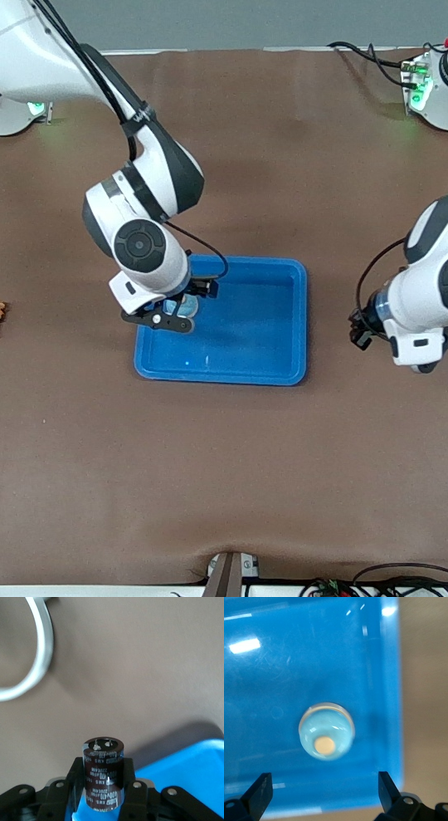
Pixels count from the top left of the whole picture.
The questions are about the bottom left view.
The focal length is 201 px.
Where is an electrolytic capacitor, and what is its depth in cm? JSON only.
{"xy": [102, 780], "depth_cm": 13.5}
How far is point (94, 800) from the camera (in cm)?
14.0
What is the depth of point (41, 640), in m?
0.223
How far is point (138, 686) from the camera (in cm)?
25.7
